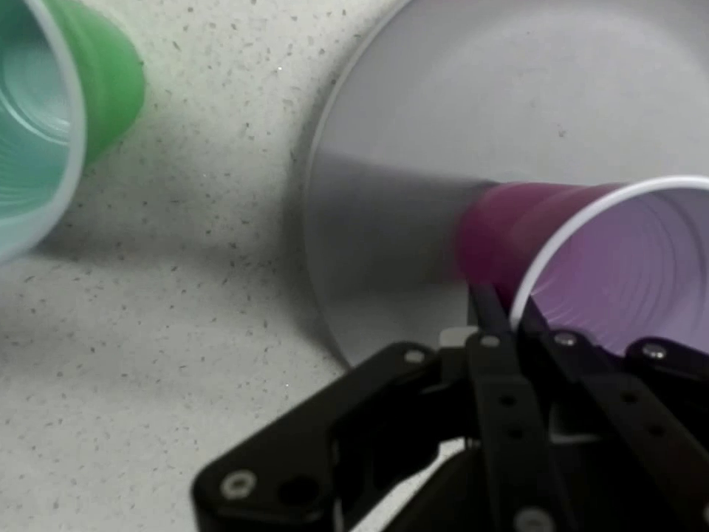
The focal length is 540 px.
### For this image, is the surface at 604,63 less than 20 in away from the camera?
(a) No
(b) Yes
b

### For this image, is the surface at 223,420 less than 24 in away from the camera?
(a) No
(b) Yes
b

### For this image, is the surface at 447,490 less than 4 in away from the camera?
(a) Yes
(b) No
a

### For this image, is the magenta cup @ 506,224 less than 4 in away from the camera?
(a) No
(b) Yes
a

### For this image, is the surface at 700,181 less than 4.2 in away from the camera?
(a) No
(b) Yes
a

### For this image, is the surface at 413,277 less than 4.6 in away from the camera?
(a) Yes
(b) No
b

